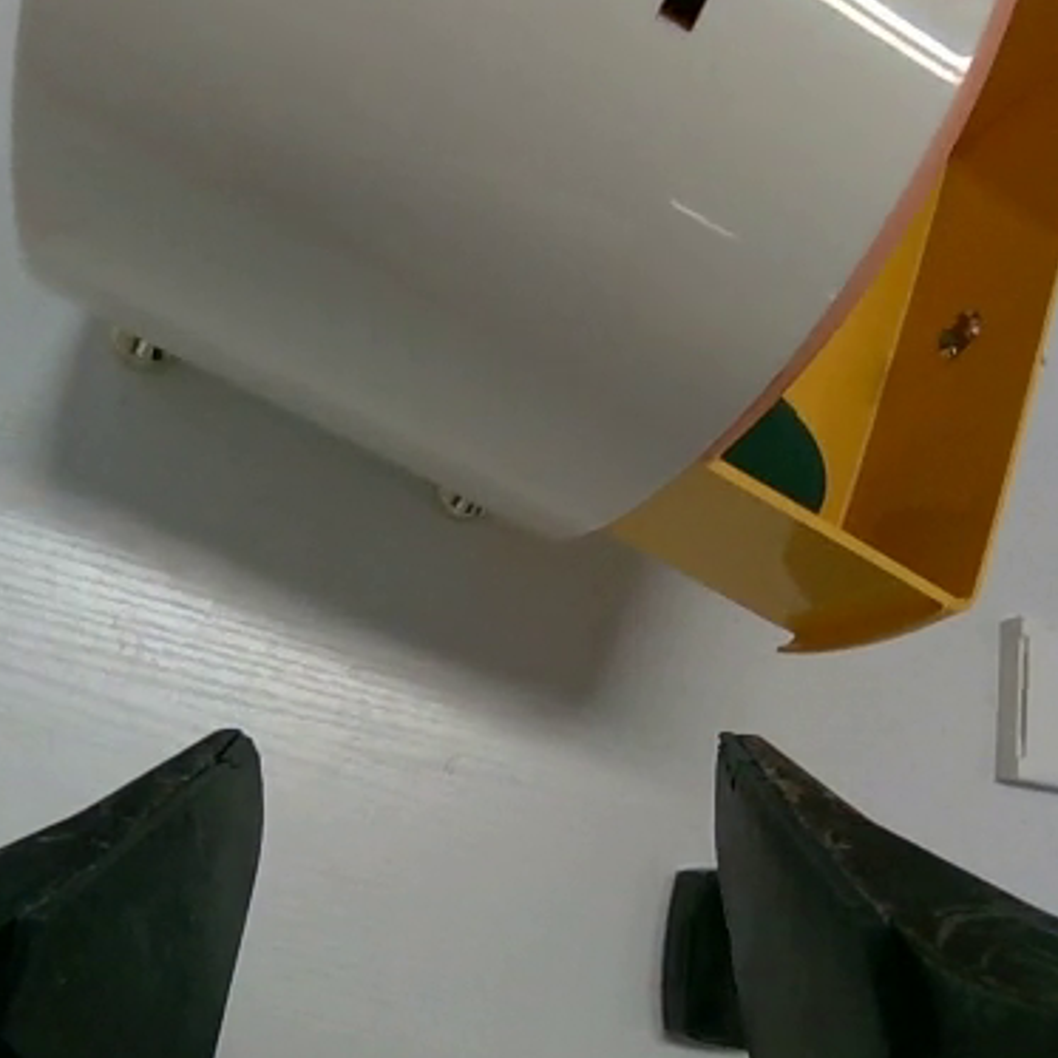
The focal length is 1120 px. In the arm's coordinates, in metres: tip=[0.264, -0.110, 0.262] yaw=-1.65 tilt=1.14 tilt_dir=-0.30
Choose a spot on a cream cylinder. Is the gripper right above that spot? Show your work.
Cream cylinder: pixel (517, 208)
Going straight down, the gripper lands at: (185, 815)
Error right in the image: about 0.026 m
Error up in the image: about 0.114 m
Image right, in the arm's axes = (cos(yaw), sin(yaw)) = (cos(-1.65), sin(-1.65)) = (-0.079, -0.997)
Image up, in the arm's axes = (-sin(yaw), cos(yaw)) = (0.997, -0.079)
Move = error right * image right + error up * image up = 0.026 * (-0.079, -0.997) + 0.114 * (0.997, -0.079) = (0.112, -0.035) m
Goal = tip + move = (0.264, -0.110) + (0.112, -0.035) = (0.376, -0.145) m
Distance to move = sqrt(0.112^2 + (-0.035)^2) = 0.117 m
Lined up (within 0.02 m)? 0.117 >= 0.02, so no
